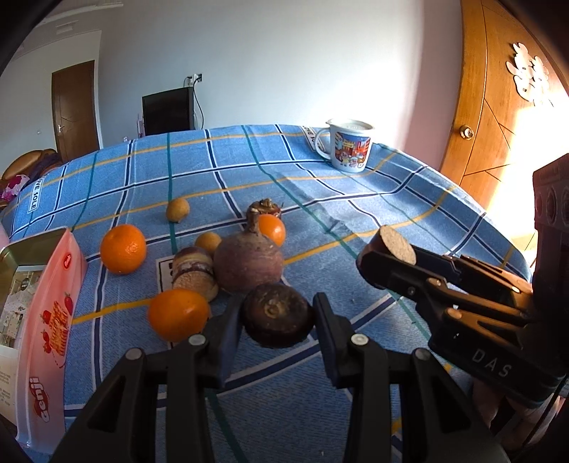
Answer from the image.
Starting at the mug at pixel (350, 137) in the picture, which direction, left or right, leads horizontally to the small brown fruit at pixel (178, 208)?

Left

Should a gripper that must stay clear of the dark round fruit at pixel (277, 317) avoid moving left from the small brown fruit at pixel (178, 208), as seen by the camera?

No

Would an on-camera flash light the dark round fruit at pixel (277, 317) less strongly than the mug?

No

